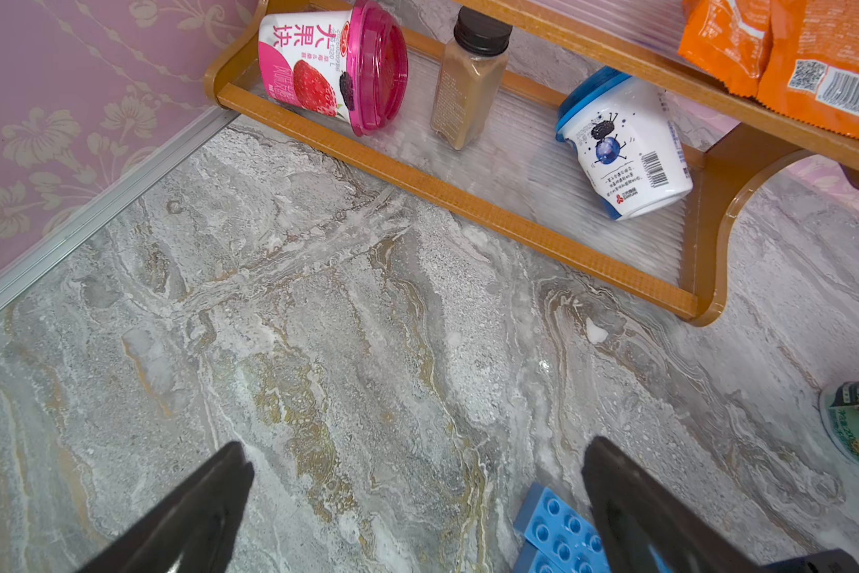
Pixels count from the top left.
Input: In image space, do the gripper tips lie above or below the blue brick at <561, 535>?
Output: above
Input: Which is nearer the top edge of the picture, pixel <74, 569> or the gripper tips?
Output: the gripper tips
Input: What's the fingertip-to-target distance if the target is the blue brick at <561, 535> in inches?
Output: 7.6
